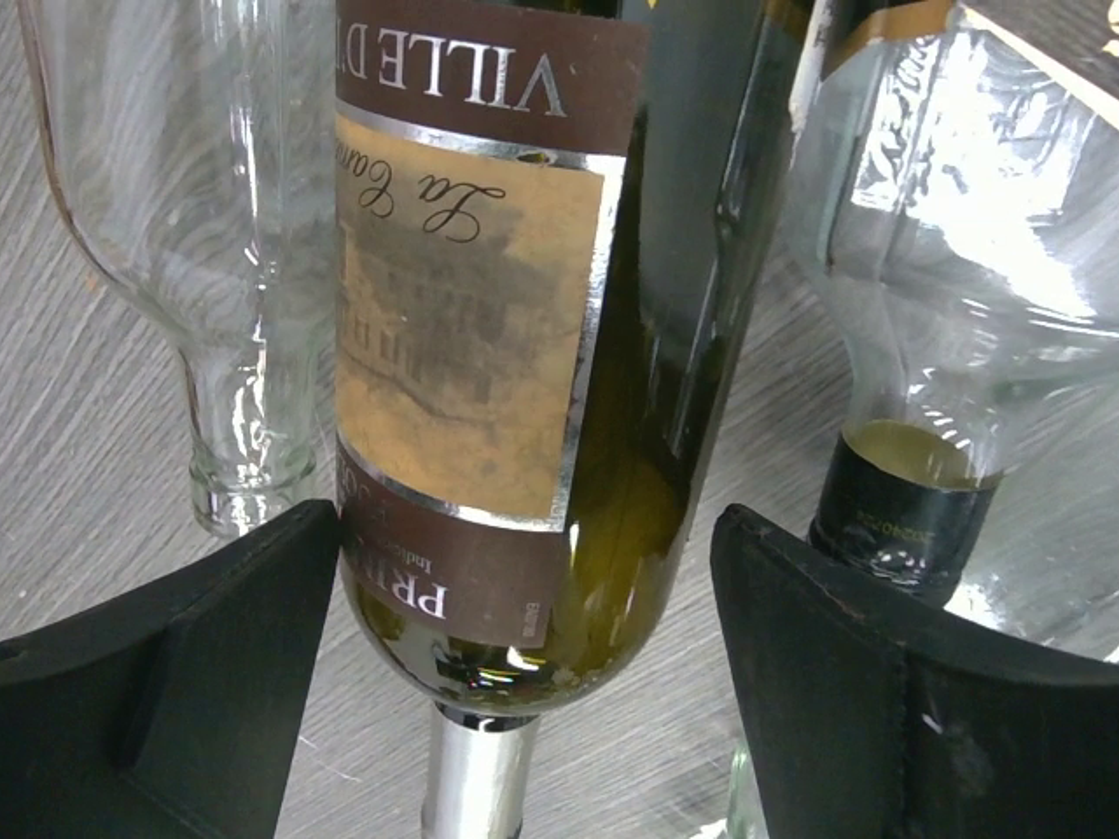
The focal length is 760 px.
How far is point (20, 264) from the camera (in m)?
0.206
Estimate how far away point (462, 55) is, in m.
0.092
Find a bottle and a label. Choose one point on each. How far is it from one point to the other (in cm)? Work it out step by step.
Bottle: at (567, 138), depth ≈ 9.4 cm
Label: at (490, 88), depth ≈ 9.2 cm
Difference across the image ≈ 1.1 cm
Depth difference = 9.4 - 9.2 = 0.2 cm
Straight-line distance = √(difference across the image² + depth difference²) = √(1.1² + 0.2²) = 1.1 cm
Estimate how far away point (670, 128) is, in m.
0.096
